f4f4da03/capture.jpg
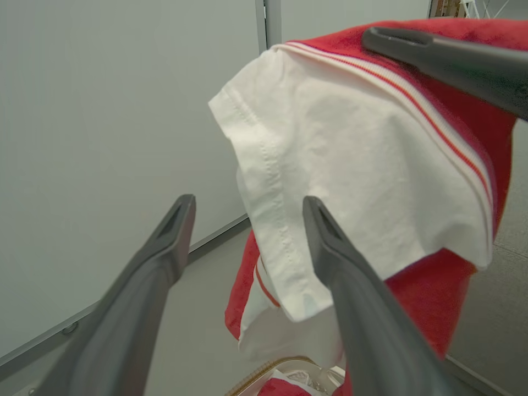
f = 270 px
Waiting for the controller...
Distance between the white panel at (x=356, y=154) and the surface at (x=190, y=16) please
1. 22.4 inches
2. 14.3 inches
1.
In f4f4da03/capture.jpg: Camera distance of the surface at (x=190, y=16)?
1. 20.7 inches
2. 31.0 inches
1.
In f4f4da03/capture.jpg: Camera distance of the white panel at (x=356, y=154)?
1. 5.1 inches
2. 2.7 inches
1.
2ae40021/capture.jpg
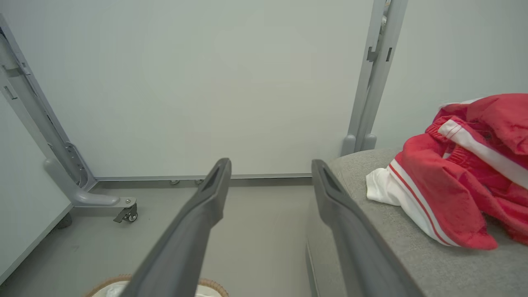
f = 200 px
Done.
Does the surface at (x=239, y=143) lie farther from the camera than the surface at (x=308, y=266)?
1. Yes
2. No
1.
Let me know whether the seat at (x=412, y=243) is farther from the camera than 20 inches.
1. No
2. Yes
1.
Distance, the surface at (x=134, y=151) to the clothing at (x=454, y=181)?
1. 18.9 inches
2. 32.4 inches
2.
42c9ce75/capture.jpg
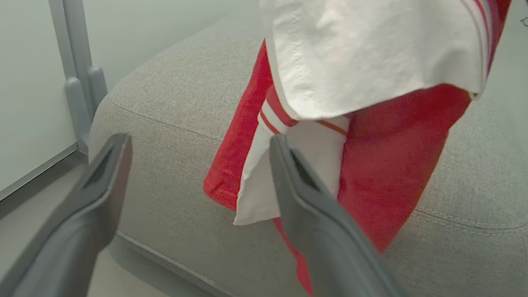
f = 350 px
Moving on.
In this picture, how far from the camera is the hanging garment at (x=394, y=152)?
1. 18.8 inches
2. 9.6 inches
2.
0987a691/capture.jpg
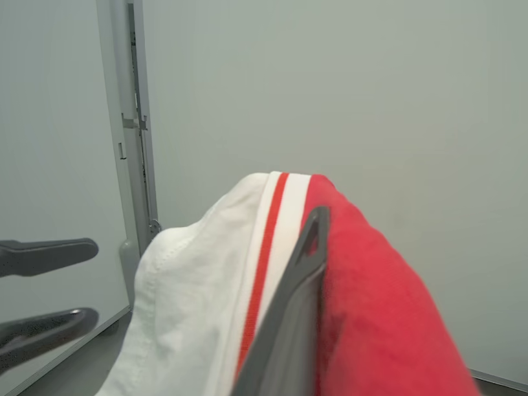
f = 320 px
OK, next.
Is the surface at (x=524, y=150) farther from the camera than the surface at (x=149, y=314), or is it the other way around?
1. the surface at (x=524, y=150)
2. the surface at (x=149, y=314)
1.
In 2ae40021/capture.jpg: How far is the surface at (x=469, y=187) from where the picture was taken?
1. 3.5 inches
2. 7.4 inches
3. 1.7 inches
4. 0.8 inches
2.
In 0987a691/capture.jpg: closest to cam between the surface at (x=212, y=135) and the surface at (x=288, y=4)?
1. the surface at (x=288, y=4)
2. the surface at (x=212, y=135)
1.
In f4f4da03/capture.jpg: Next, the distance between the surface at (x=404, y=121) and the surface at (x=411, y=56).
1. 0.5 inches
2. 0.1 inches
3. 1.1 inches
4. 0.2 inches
3.
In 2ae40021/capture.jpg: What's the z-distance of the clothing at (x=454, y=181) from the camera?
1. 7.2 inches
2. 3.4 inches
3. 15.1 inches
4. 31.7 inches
1.
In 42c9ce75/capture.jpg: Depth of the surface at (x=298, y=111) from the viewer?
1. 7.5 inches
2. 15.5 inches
1.
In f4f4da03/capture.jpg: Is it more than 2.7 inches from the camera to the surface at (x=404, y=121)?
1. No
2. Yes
2.
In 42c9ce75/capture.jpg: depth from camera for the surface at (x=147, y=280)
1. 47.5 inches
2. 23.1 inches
2.
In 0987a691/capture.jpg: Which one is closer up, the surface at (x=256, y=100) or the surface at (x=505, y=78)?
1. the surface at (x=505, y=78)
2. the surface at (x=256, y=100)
1.
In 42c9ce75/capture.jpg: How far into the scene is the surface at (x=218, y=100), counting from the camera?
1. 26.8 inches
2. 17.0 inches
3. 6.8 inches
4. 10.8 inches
2.
